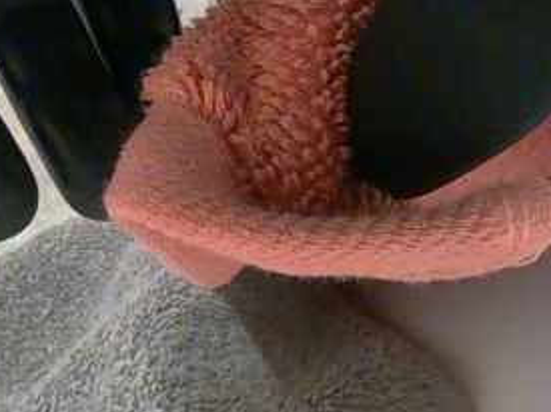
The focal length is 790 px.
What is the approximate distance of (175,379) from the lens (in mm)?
200

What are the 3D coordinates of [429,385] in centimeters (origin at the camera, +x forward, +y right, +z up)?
(20.4, 3.9, -4.6)

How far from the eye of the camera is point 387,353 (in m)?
0.210

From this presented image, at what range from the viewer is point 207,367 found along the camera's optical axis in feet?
0.671

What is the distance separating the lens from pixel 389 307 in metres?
0.224

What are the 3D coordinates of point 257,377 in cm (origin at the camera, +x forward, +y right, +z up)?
(20.4, -0.5, -4.5)

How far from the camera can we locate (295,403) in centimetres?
19.8

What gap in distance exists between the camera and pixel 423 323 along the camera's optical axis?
21.9cm

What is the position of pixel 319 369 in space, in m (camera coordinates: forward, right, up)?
(0.207, 0.011, -0.043)

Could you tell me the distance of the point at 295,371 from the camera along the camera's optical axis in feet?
0.676

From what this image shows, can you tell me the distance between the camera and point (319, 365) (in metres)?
0.208

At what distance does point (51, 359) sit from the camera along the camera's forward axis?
12.23 inches
